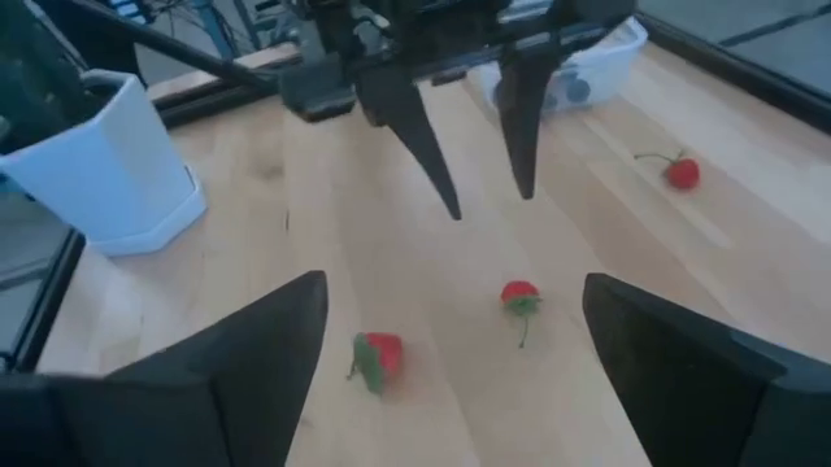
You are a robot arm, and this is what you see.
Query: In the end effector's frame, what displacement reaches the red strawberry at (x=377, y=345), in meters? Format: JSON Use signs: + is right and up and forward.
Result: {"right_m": -0.036, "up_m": -0.110, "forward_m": 0.134}
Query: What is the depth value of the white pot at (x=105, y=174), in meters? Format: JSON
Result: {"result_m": 0.360}
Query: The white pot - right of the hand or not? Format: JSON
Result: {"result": false}
